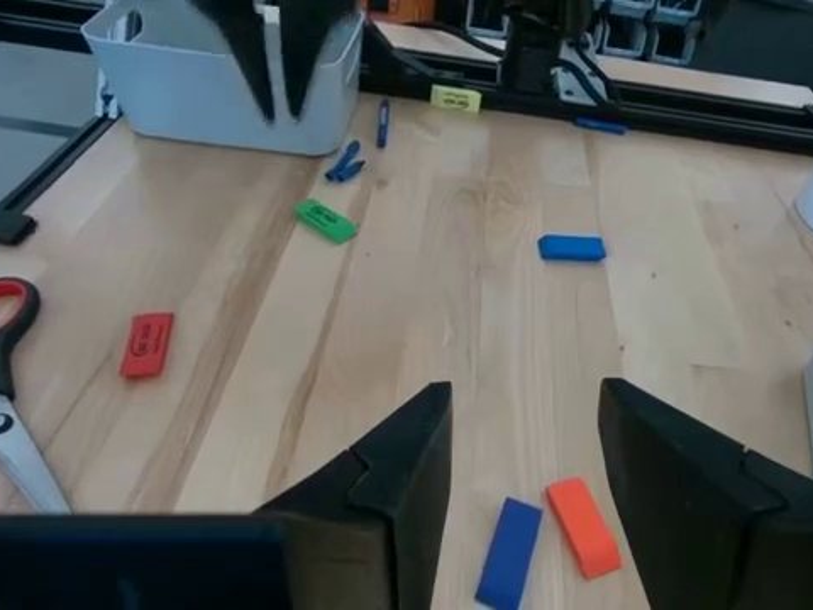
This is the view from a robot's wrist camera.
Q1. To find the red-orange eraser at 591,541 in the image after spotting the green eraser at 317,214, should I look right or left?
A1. Right.

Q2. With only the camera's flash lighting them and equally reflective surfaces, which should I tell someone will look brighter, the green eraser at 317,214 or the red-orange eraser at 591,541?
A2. The red-orange eraser.

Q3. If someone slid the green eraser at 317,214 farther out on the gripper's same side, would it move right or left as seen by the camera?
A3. Left.

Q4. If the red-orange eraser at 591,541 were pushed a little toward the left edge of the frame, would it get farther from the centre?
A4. No.

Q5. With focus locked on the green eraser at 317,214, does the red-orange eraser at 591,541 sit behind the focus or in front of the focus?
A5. In front of the focus.

